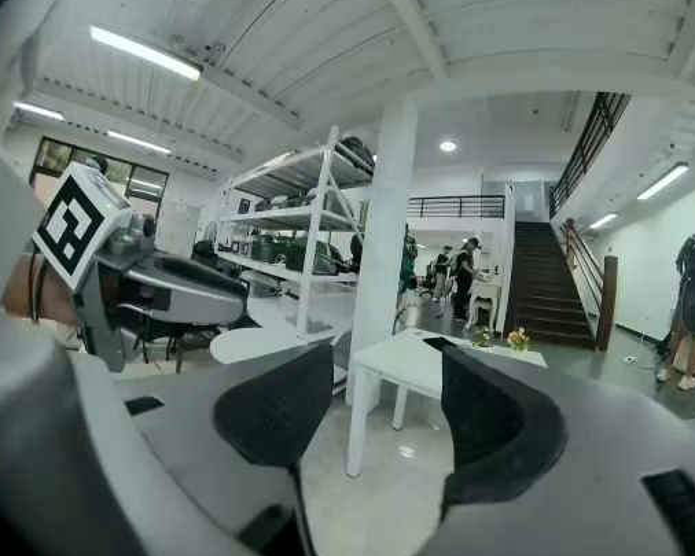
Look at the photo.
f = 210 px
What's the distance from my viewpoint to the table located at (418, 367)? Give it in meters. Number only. 0.79
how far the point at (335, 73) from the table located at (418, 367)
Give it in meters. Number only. 2.45
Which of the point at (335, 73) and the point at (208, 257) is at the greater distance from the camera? point at (208, 257)
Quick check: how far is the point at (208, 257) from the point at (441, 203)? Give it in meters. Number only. 6.75
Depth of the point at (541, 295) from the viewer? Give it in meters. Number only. 2.64
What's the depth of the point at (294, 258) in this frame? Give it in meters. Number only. 1.45
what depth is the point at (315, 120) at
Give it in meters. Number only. 2.14
